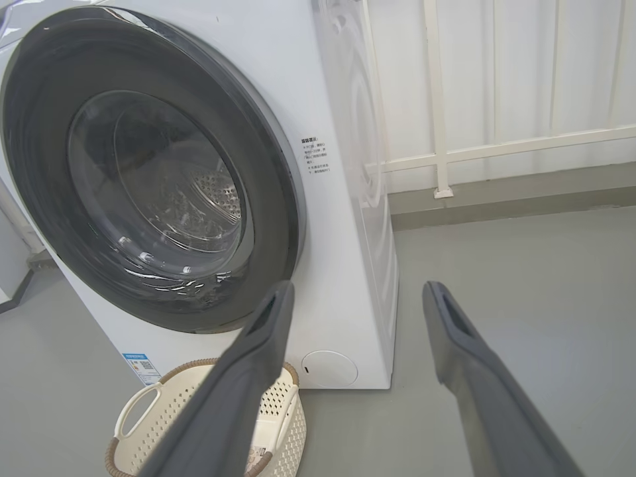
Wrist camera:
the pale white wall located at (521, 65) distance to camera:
96.7 cm
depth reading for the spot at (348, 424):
56.8 cm
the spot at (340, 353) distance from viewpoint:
56.4 cm
